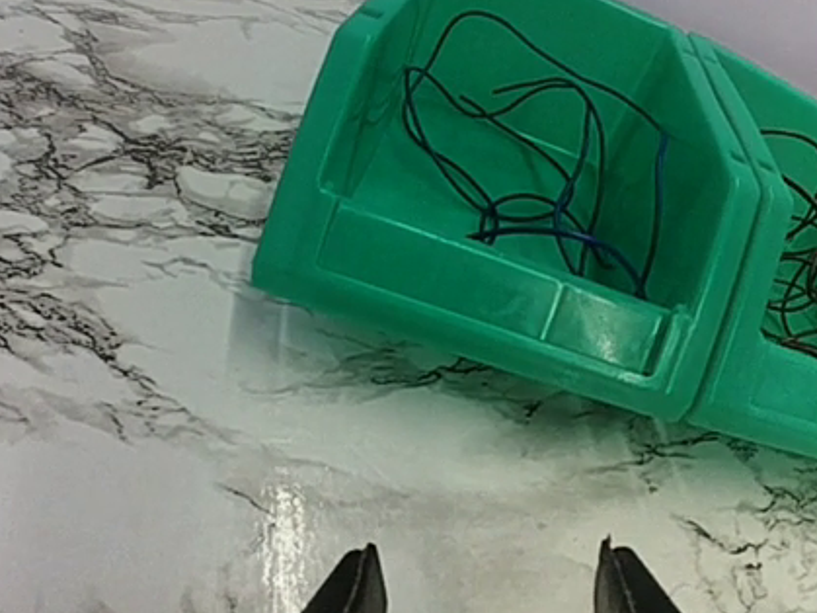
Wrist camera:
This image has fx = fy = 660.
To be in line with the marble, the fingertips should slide 3.4 in to the left.
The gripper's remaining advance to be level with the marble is 1.4 in.
